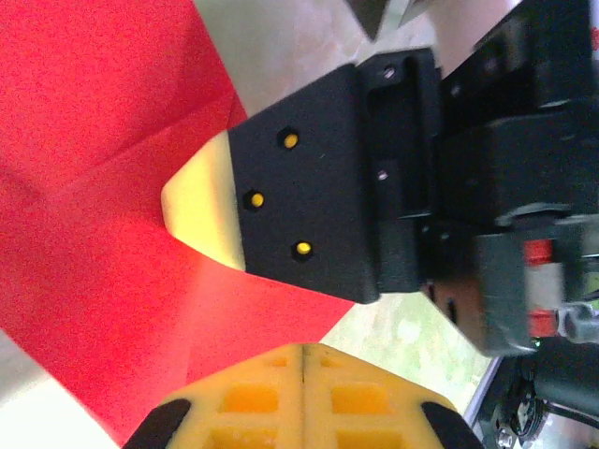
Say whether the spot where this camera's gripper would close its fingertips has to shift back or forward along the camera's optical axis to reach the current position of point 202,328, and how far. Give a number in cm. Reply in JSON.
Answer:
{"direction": "forward", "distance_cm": 3.6}

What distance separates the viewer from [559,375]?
1.046 feet

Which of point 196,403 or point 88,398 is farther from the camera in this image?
point 88,398

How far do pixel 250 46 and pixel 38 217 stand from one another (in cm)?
9.5

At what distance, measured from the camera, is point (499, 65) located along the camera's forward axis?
7.2 cm

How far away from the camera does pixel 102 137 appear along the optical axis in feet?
0.353

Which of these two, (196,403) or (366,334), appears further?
(366,334)

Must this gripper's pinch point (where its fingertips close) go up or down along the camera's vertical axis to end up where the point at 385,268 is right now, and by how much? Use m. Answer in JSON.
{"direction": "up", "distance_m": 0.018}

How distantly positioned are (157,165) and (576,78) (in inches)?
4.28

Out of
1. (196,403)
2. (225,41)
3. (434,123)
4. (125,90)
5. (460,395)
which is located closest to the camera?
(196,403)

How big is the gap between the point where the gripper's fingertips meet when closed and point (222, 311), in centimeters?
5.1

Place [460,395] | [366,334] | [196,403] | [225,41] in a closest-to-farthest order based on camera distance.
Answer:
[196,403], [225,41], [366,334], [460,395]

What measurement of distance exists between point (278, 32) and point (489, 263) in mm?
128

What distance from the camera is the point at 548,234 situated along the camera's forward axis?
6.7 cm

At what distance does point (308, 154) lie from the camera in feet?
0.291

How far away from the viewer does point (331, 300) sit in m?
0.176

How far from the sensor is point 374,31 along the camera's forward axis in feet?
0.421

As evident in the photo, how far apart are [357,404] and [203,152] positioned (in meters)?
0.069

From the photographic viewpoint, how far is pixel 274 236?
0.302 feet

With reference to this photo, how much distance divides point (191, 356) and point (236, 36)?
118mm

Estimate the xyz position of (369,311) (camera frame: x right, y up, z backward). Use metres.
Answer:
(0.037, -0.047, -0.197)

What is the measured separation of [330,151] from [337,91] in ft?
0.046

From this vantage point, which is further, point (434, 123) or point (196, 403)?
point (434, 123)

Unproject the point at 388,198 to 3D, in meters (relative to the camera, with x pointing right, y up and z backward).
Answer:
(0.022, 0.006, -0.093)

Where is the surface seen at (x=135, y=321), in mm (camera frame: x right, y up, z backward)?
(-52, -31, -115)

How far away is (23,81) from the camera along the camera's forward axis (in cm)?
9.5

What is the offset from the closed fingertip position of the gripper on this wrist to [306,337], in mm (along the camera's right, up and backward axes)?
(2, -21, -70)
